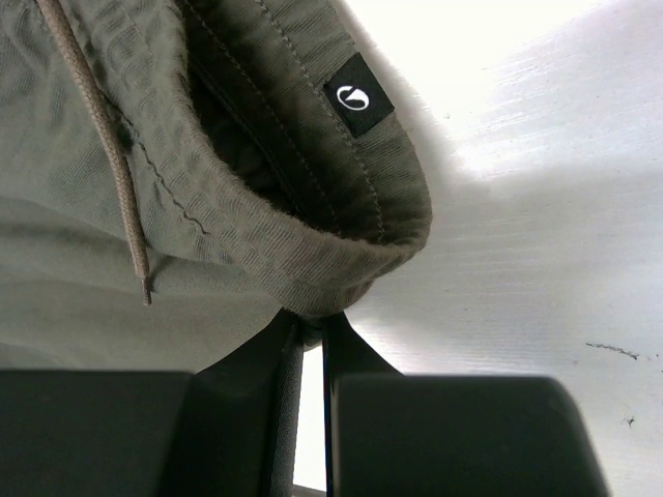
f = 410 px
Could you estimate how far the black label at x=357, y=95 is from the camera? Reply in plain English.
Looks like 4.4 inches.
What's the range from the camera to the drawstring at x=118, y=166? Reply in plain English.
The drawstring at x=118, y=166 sits about 5.8 inches away.
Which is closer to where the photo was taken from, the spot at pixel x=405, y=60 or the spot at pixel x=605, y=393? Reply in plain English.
the spot at pixel x=405, y=60
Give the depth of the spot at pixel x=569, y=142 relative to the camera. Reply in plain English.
That's 4.1 inches.
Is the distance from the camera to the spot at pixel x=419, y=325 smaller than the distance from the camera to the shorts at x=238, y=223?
no
